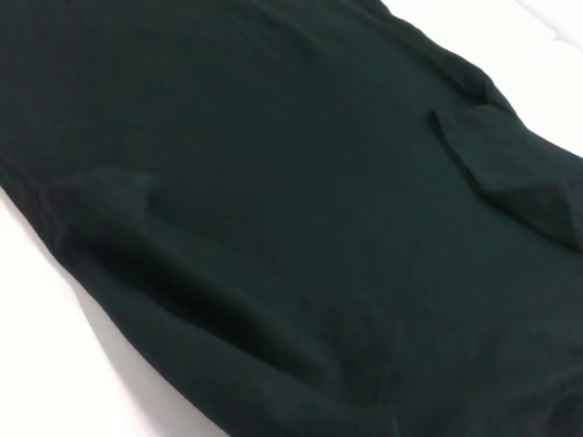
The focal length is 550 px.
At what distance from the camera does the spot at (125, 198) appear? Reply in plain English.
The distance from the camera to the spot at (125, 198) is 29.7 cm.
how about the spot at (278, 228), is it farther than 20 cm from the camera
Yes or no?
yes
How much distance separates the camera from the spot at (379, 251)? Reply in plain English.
From where the picture was taken, the spot at (379, 251) is about 36.1 cm away.
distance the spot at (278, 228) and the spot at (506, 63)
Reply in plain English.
The distance from the spot at (278, 228) to the spot at (506, 63) is 50.4 cm.
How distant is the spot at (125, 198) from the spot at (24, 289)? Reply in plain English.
The 3D distance between the spot at (24, 289) and the spot at (125, 198) comes to 6.9 cm.
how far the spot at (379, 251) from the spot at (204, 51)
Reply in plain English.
As the crow flies, the spot at (379, 251) to the spot at (204, 51) is 21.6 cm.
